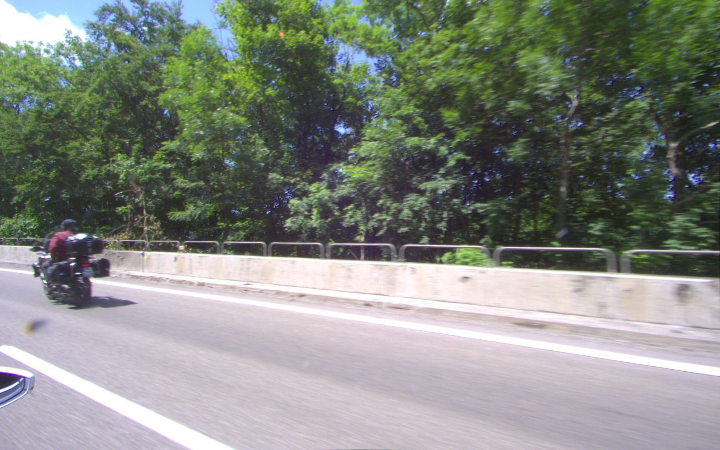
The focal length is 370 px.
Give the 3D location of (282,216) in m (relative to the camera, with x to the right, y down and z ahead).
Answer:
(-4.27, -0.81, 20.30)

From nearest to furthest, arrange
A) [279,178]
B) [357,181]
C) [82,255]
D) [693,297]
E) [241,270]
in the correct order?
[693,297]
[82,255]
[241,270]
[357,181]
[279,178]

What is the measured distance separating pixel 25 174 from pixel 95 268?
1162 inches

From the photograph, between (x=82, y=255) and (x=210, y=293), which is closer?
(x=82, y=255)

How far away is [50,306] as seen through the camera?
7.77 m

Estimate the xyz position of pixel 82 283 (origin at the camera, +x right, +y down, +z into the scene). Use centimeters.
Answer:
(-580, 103, 769)

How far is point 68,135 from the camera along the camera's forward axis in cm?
2406

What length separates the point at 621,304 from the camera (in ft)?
19.3

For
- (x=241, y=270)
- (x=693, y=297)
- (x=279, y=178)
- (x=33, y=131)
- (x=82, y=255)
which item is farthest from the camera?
(x=33, y=131)

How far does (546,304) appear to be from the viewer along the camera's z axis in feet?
21.2

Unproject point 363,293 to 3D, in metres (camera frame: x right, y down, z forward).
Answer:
(0.07, 1.35, 8.45)

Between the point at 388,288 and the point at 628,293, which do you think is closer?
the point at 628,293

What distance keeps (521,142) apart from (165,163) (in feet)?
76.3

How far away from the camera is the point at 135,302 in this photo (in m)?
8.26

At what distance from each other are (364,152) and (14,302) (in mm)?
11226

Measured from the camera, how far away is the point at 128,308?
24.7 feet

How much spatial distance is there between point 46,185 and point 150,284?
20974 millimetres

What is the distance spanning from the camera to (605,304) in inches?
236

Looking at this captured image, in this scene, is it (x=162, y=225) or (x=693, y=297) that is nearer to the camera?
(x=693, y=297)

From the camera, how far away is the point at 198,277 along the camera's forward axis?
11.5 meters

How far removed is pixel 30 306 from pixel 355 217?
10128mm

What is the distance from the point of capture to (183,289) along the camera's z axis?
33.1 feet

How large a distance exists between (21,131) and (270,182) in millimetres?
17926
